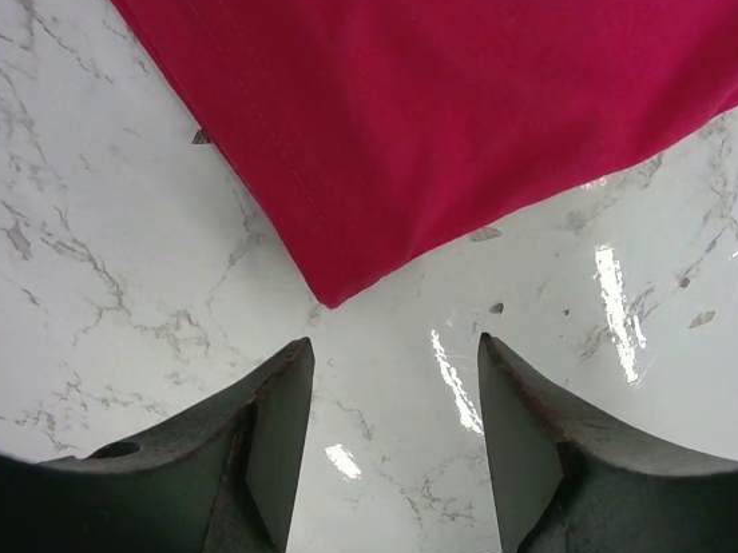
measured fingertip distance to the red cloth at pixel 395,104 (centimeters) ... 6.8
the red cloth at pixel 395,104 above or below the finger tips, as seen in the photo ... above
